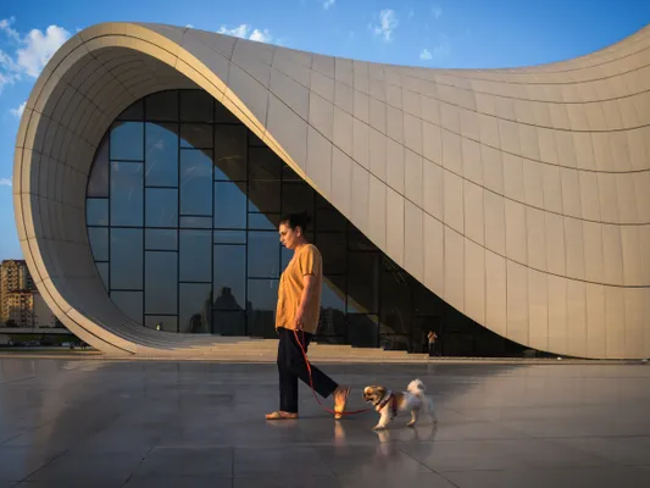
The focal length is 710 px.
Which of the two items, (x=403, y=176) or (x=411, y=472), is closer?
(x=411, y=472)

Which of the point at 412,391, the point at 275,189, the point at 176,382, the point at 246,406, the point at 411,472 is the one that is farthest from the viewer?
the point at 275,189

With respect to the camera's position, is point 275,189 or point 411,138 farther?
point 275,189

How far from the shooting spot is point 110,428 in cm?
610

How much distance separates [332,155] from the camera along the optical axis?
1705 cm

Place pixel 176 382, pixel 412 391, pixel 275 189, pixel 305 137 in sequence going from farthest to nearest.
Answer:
1. pixel 275 189
2. pixel 305 137
3. pixel 176 382
4. pixel 412 391

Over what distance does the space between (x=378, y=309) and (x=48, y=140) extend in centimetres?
1065

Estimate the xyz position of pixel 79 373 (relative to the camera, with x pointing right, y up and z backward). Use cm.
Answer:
(-408, -216, -1181)

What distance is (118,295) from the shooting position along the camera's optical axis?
22093 millimetres

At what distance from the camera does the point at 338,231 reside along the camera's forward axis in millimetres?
22168

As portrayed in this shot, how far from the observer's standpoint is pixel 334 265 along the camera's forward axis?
21.9 m

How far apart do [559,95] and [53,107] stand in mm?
13518

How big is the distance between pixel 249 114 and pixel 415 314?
840 cm

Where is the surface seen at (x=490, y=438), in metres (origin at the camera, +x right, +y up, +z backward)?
(1.33, -1.56, -5.65)

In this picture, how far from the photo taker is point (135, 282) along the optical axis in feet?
72.7

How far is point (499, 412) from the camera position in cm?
730

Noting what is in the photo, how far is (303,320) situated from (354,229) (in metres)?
15.5

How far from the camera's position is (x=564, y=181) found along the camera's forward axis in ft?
57.4

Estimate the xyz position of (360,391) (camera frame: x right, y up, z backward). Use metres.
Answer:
(0.49, -2.04, -9.77)

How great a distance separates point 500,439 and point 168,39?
14.4m

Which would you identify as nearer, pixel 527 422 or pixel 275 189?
pixel 527 422

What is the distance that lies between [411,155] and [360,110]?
1735mm

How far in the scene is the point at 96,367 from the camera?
13322 mm
